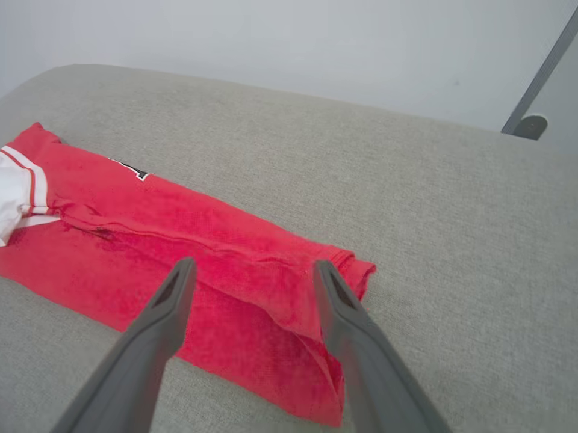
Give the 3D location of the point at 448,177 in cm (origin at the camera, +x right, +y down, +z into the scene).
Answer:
(15.3, -3.7, 30.8)

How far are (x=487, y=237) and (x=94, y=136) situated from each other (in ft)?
1.442

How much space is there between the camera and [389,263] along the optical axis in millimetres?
248

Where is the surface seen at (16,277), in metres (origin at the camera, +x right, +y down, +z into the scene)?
(-0.249, 0.057, 0.238)

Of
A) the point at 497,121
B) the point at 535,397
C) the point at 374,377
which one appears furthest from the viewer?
the point at 497,121

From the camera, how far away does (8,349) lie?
0.215 meters

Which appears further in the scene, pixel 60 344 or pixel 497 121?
pixel 497 121

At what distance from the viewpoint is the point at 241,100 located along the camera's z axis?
399 mm

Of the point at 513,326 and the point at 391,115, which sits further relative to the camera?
the point at 391,115

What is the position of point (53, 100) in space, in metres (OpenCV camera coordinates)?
(-0.375, -0.187, 0.424)

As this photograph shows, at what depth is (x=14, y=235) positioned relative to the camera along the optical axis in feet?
0.836

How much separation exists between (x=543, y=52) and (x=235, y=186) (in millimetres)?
476

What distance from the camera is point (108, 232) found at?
250mm

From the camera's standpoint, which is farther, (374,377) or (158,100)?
(158,100)

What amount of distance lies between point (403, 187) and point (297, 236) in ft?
0.382

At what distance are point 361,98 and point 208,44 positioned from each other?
335 mm

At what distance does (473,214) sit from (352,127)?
157 millimetres

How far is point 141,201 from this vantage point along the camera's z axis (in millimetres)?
266

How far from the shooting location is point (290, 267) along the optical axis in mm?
212

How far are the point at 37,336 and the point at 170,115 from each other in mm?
287

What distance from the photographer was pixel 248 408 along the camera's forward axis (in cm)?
19.2

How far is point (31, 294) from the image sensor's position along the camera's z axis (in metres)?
0.236

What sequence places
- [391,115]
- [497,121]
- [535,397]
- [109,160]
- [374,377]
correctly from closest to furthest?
1. [374,377]
2. [535,397]
3. [109,160]
4. [391,115]
5. [497,121]
